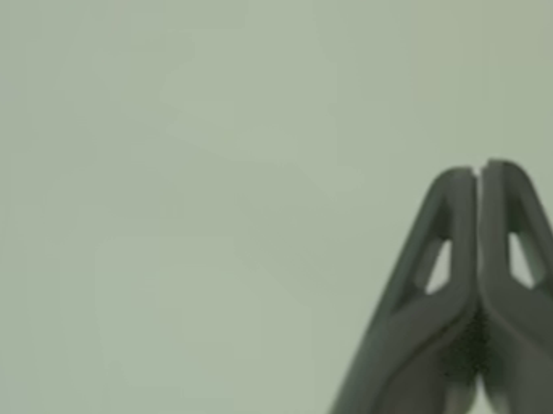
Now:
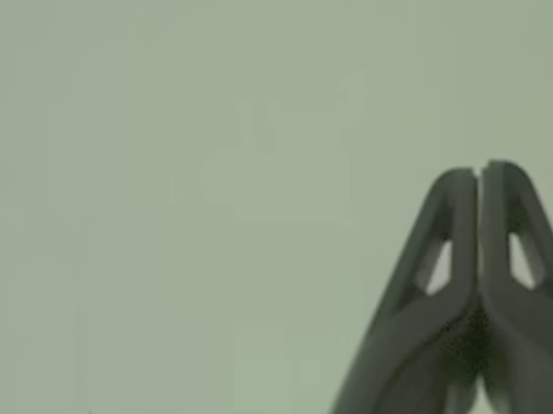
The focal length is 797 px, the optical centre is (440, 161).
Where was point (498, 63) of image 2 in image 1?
[417, 8]
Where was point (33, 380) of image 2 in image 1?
out of view
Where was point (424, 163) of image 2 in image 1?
[322, 93]
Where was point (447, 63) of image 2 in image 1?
out of view
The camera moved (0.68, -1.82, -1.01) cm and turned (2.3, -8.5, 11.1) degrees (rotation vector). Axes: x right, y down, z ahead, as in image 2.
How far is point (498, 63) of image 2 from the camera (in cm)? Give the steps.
In image 1: (417, 8)
Lens distortion: small
With the camera's turn undone = (417, 8) rotated by (-2.3, 8.5, -11.1) degrees = (509, 36)
Parallax in y = 36 − 63 = -27 px
Pixels from centre = 36 − 161 = -125 px
Depth = (focal length × move down − pixels from centre × move ahead) / parallax = (797 × (-1.82) − (-125) × (-1.01)) / (-27) = (-1450.54 − 126.25) / (-27) = -1576.79 / (-27) = 58.4 cm
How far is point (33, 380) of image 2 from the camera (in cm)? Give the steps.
In image 1: out of view, so can't triangulate
Depth by eye ≈ 64.4 cm
